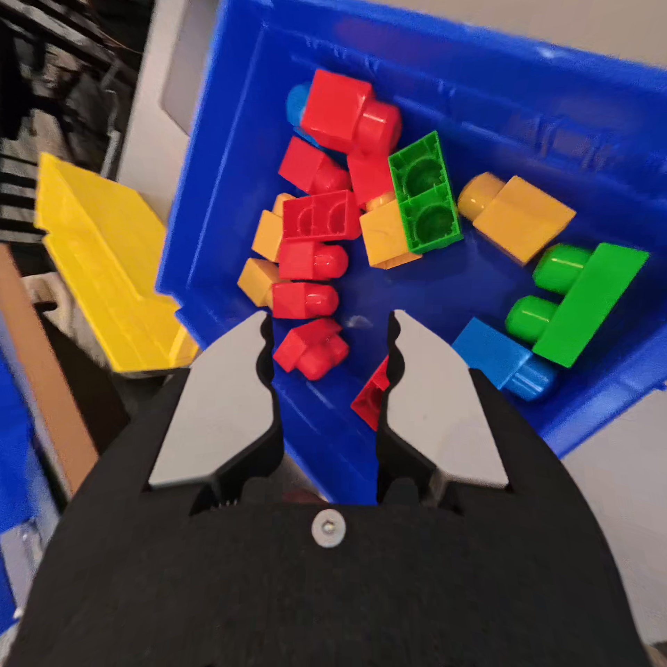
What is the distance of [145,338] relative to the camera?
13.65 inches

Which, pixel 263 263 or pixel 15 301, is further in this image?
pixel 15 301

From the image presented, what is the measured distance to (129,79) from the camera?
1.67m

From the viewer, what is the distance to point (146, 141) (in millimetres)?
408

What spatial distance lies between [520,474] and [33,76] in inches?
126.77

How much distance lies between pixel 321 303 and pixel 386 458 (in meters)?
0.18

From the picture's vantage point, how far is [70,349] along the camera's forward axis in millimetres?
414

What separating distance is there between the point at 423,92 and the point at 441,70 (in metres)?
0.02

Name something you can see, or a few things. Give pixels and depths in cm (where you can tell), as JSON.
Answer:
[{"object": "blue bin", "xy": [505, 93], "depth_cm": 11.4}, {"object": "blue block", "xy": [505, 357], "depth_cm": 16.7}, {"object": "yellow bin", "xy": [104, 260]}, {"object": "upturned green block", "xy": [424, 193]}, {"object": "green two-stud block", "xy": [584, 303], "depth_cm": 14.4}, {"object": "small red block", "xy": [310, 348], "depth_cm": 21.6}]

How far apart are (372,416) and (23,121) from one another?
9.332 ft

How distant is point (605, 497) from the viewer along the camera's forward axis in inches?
6.98

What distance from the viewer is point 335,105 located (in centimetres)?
17.0

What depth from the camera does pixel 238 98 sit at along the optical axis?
7.72 inches

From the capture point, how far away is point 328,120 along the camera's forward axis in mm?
173

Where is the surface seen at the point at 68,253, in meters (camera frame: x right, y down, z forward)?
(-0.361, -0.110, 0.382)

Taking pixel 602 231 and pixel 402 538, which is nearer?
pixel 402 538

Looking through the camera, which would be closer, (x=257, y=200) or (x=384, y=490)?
(x=384, y=490)

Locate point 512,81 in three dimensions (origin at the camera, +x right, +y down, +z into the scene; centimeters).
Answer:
(6.9, -9.7, 10.7)
